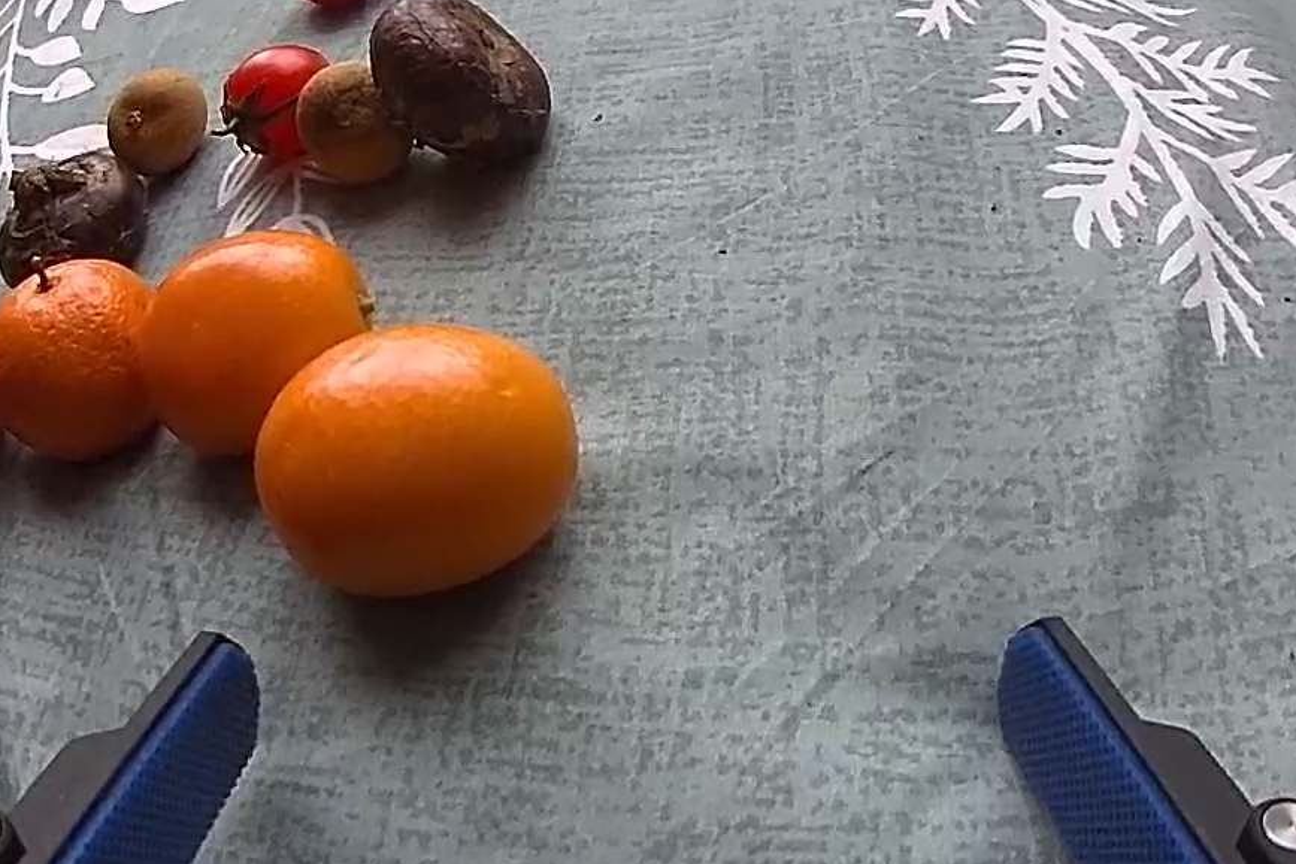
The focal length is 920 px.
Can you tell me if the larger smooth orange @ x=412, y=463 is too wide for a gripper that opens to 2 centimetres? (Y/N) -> Y.
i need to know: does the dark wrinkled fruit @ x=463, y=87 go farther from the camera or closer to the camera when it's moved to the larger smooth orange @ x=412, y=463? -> Closer.
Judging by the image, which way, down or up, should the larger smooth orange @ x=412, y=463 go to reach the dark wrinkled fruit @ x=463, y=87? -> Up.
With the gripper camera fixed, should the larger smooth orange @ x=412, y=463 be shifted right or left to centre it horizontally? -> Right.
